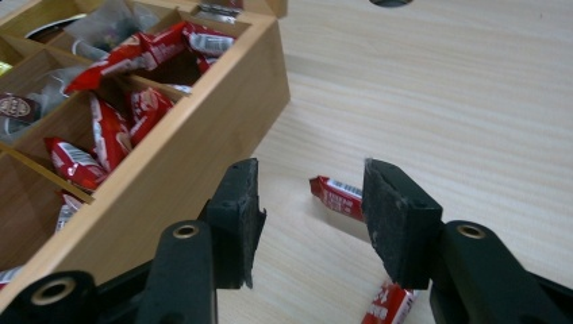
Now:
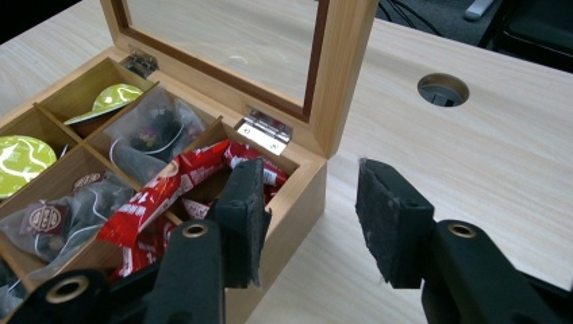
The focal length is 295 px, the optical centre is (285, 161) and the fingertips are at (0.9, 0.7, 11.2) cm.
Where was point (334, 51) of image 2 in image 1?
out of view
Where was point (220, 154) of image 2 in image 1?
[179, 33]
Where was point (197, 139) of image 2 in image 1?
[156, 26]
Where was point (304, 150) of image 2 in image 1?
[256, 14]
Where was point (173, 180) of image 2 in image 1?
[135, 48]
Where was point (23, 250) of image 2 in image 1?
out of view
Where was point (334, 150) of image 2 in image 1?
[284, 11]
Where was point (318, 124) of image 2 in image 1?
out of view
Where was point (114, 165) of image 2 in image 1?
[76, 55]
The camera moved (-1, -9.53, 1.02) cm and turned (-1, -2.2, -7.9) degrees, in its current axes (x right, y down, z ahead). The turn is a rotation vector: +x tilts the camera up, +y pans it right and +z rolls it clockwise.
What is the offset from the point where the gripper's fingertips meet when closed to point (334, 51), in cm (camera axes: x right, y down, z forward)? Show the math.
Same point in image 1: out of view, so can't triangulate
Depth ≈ 13.9 cm
Right of the camera = (x - centre x) × depth / focal length = (334 - 285) × 13.9 / 295 = 2.3 cm
Down from the camera = (y - centre y) × depth / focal length = (51 - 161) × 13.9 / 295 = -5.2 cm
From the fingertips = (right, down, depth) - fingertips = (2.3, -5.2, 13.9) - (0.9, 0.7, 11.2) = (1.4, -5.9, 2.7) cm
Between the fingers? no
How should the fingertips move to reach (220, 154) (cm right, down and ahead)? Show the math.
Same point in image 1: (179, 33)
Lens distortion: small
Corrected for the turn = (179, 33) rotated by (1, 2.2, 7.9) degrees = (210, 16)
Parallax in y = 16 - 154 = -138 px
Pixels from centre = 16 - 161 = -145 px
Depth = (focal length × move down - pixels from centre × move ahead) / parallax = (295 × (-9.53) - (-145) × 1.02) / (-138) = (-2811.35 - (-147.9)) / (-138) = -2663.45 / (-138) = 19.3 cm
Right of the camera = (x - centre x) × depth / focal length = (220 - 285) × 19.3 / 295 = -4.3 cm
Down from the camera = (y - centre y) × depth / focal length = (154 - 161) × 19.3 / 295 = -0.5 cm
From the fingertips = (right, down, depth) - fingertips = (-4.3, -0.5, 19.3) - (0.9, 0.7, 11.2) = (-5.2, -1.2, 8.1) cm
Between the fingers? no
